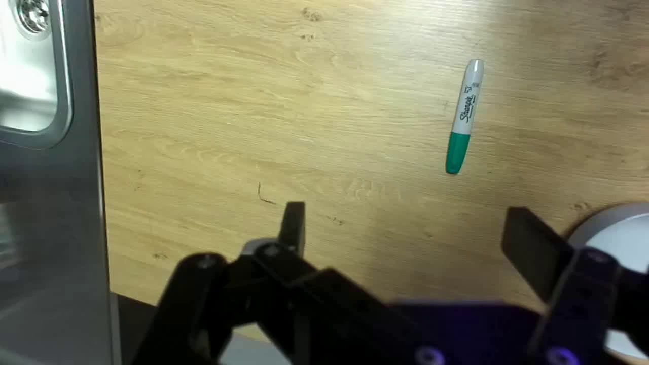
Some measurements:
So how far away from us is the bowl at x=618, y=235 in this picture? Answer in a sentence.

The camera's distance to the bowl at x=618, y=235 comes out to 0.446 m.

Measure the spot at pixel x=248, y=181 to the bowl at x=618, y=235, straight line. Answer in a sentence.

The distance from the spot at pixel x=248, y=181 to the bowl at x=618, y=235 is 0.487 m.

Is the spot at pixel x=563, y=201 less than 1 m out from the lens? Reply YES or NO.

YES

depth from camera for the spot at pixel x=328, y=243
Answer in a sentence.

The spot at pixel x=328, y=243 appears at a camera distance of 0.558 m.

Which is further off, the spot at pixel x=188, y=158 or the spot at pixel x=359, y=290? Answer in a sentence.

Checking the spot at pixel x=188, y=158 against the spot at pixel x=359, y=290, the farther from the camera turns out to be the spot at pixel x=188, y=158.

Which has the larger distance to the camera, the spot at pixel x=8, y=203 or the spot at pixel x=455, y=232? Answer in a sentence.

Given the spot at pixel x=8, y=203 and the spot at pixel x=455, y=232, the farther one from the lens is the spot at pixel x=8, y=203.

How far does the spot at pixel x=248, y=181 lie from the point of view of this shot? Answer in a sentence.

Measured from the camera, the spot at pixel x=248, y=181 is 0.563 m away.

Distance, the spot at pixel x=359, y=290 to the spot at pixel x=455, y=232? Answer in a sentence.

A string stretched from the spot at pixel x=359, y=290 to the spot at pixel x=455, y=232 would measure 0.446 m.

